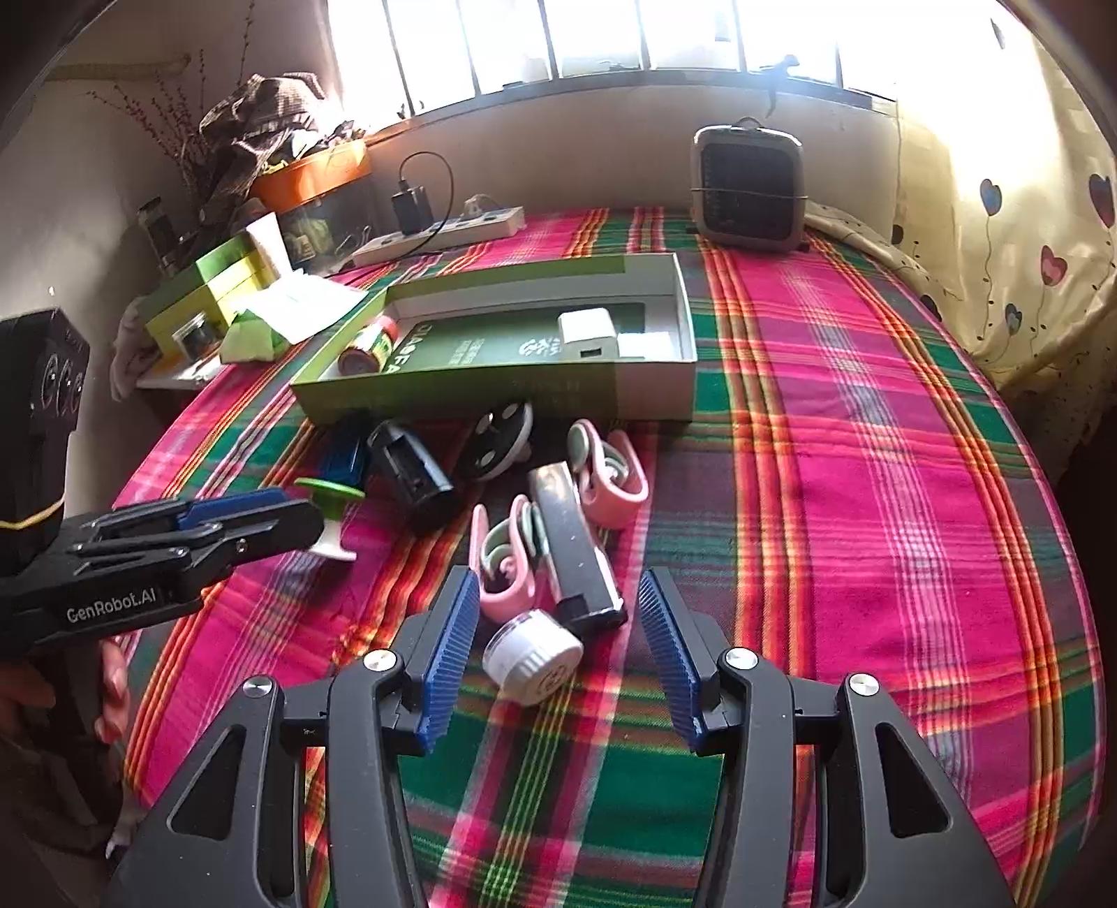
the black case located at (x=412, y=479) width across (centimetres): 2
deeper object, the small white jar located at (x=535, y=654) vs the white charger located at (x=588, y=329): white charger
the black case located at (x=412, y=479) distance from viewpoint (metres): 0.18
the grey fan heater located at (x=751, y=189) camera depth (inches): 13
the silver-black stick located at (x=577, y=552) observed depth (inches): 6
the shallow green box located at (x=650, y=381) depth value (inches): 8
